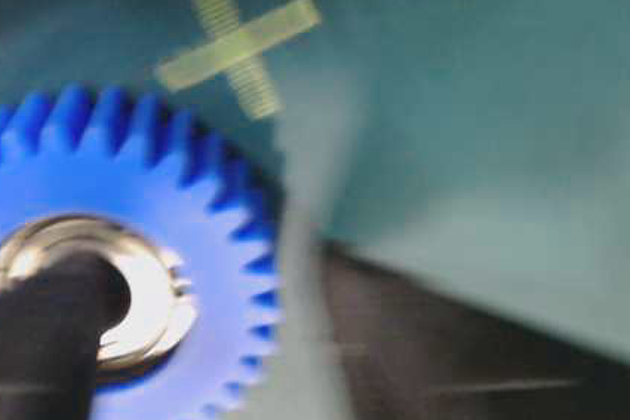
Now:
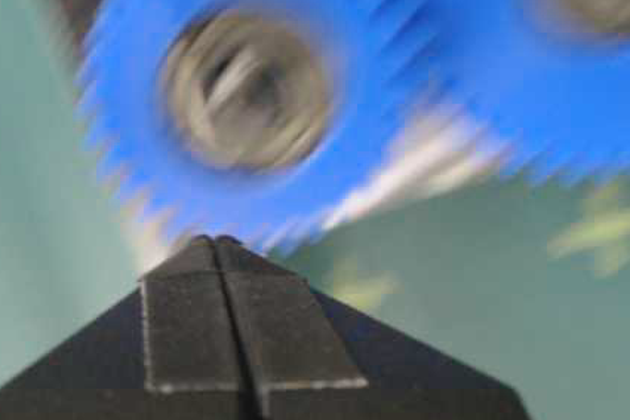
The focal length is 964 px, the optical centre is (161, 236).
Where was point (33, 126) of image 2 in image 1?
out of view
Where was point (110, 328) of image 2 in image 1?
on the gripper
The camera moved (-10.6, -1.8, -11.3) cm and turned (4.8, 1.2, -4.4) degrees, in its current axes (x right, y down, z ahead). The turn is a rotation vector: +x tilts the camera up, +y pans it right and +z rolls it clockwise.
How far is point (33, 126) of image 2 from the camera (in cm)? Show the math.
Match in image 1: out of view, so can't triangulate
Depth: about 26.7 cm
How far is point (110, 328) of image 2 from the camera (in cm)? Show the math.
Match in image 1: it moves with the camera, so can't triangulate
Depth: about 11.0 cm
